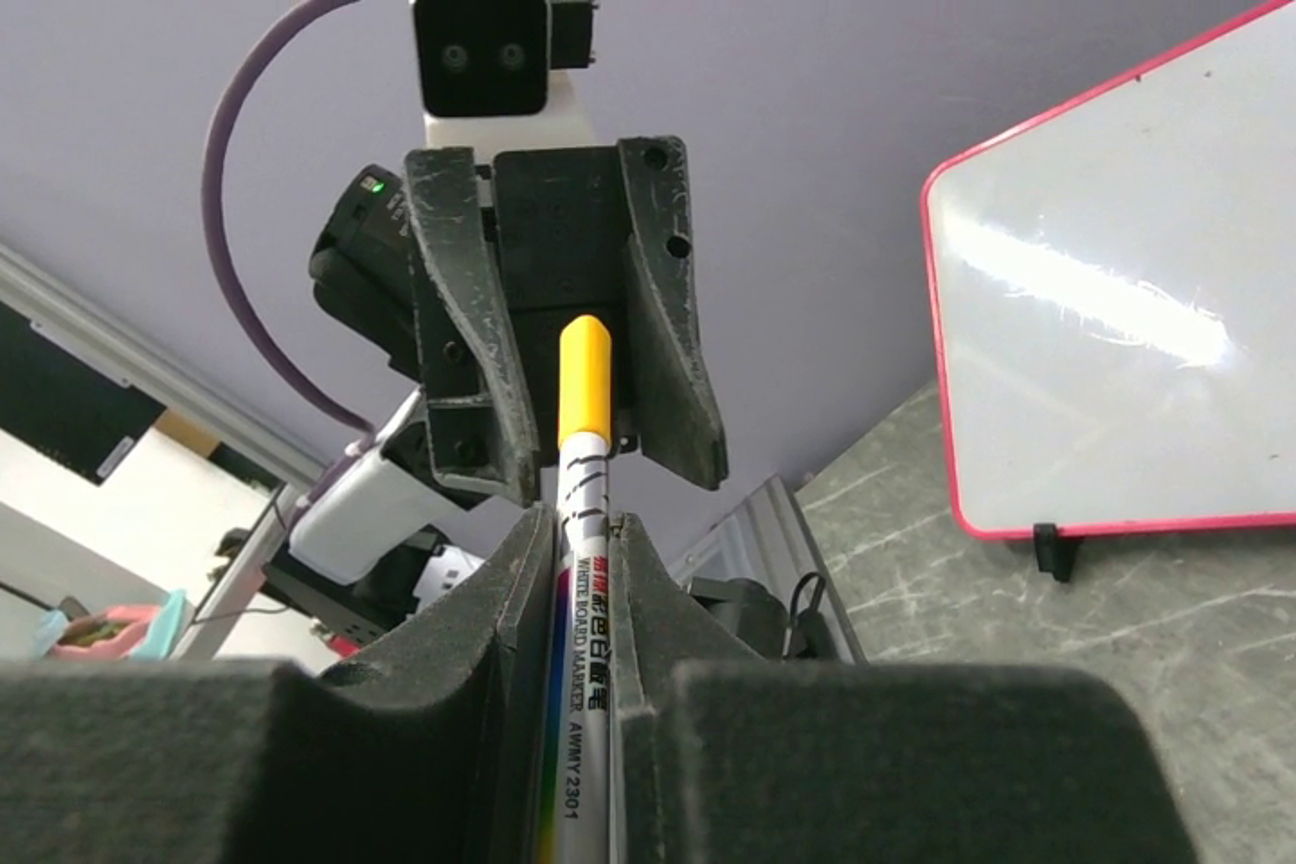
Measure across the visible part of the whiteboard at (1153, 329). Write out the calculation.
Physical span: about 27.7 cm
Edge pixels: (1141, 67), (1163, 528)
Apparent span = sqrt((1163 - 1141)^2 + (528 - 67)^2) = 462 px
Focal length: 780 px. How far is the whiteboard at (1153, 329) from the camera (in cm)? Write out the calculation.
Distance from the camera = focal length * physical span / apparent span = 780 * 27.7 / 462 = 46.8 cm
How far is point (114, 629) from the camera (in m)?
2.841
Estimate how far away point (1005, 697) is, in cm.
3.3
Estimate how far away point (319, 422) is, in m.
0.762
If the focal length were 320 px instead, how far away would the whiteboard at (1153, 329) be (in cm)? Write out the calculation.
Distance from the camera = focal length * physical span / apparent span = 320 * 27.7 / 462 = 19.2 cm
